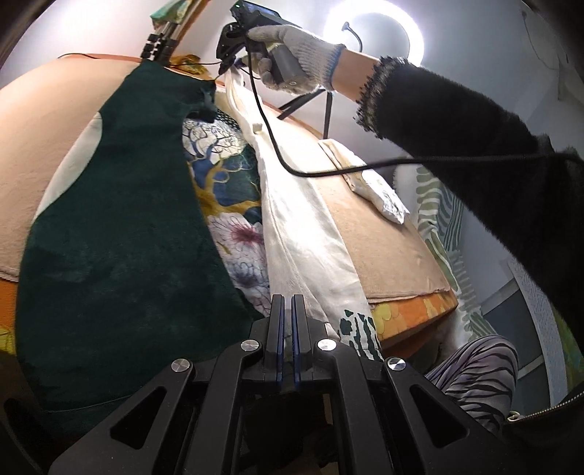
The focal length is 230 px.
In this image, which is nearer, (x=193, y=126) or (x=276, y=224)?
(x=276, y=224)

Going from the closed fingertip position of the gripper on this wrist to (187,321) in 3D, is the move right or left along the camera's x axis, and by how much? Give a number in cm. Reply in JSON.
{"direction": "left", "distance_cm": 4.6}

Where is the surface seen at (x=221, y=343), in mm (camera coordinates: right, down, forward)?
(-31, 48, 94)

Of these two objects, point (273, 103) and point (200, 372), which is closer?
point (200, 372)

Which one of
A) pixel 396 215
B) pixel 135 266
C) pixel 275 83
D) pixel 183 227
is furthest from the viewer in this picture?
pixel 396 215

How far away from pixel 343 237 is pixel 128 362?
8.95 inches

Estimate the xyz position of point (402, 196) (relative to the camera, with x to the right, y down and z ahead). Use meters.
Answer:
(0.447, -0.171, 0.789)

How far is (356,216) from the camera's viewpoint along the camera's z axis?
1.040 feet

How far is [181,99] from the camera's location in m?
0.229

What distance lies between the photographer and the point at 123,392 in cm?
5.7

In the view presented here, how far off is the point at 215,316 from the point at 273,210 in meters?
0.095

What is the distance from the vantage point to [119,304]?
3.07 inches

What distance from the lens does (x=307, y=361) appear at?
7.3 centimetres

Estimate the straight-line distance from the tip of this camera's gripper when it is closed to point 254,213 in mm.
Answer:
75

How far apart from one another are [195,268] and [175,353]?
4.6cm

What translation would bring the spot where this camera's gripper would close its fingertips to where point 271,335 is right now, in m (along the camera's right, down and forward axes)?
(-0.006, 0.003, -0.047)

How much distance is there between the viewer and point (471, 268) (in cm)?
89.5

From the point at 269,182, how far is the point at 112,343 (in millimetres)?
169

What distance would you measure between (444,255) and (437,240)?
0.057 m

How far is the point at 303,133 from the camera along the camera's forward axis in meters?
0.447

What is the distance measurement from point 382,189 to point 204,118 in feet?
1.208

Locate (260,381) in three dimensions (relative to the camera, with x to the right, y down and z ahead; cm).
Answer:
(-0.9, 4.7, 6.4)

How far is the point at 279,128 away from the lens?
0.386 m

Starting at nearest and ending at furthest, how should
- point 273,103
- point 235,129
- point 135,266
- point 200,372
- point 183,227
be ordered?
1. point 200,372
2. point 135,266
3. point 183,227
4. point 235,129
5. point 273,103

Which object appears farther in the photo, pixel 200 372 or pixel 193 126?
pixel 193 126

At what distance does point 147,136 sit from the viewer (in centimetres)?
15.2

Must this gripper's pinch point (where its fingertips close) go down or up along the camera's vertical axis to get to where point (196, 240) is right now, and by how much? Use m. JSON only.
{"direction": "up", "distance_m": 0.034}
